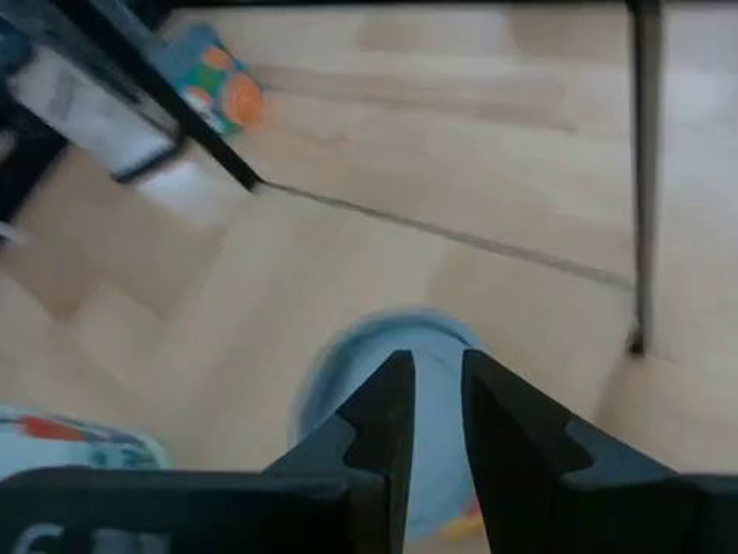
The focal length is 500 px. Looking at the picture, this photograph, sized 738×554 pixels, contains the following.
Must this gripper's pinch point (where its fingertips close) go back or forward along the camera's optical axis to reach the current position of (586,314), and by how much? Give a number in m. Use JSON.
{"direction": "forward", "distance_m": 0.049}

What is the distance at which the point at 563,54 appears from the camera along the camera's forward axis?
27.7 cm

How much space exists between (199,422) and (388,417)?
0.17 meters

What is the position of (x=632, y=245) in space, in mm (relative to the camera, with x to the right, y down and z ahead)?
(113, -13, 208)

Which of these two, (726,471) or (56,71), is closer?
(726,471)

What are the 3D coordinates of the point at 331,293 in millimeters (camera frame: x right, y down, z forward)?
(-16, 7, 213)

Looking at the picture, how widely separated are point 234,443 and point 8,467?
7.3cm

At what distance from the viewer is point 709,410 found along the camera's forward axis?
16.9cm

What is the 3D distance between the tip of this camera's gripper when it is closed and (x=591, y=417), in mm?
66

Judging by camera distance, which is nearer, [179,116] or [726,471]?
[726,471]

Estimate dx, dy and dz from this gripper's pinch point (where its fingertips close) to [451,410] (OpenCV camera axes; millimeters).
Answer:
(9, 17, 31)

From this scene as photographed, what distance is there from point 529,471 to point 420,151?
0.814 ft

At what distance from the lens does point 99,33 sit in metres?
0.20

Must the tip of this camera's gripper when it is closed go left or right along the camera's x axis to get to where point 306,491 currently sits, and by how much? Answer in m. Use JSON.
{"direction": "left", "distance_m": 0.019}

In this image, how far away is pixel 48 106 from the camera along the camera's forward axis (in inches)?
14.79

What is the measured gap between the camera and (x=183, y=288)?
0.34 metres

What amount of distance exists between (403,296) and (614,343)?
77 mm

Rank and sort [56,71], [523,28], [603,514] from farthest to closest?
1. [56,71]
2. [523,28]
3. [603,514]

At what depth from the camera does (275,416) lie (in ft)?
0.65

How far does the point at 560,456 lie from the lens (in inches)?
2.40

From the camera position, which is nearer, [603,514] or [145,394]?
[603,514]

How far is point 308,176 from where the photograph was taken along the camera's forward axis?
13.01 inches

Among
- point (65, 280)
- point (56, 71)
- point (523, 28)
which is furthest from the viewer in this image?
point (65, 280)

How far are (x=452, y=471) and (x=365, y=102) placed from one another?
0.27 meters

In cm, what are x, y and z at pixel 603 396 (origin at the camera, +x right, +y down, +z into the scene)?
(7.1, 3.6, 14.7)

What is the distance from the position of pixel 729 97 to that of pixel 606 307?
0.463ft

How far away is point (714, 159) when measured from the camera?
0.21m
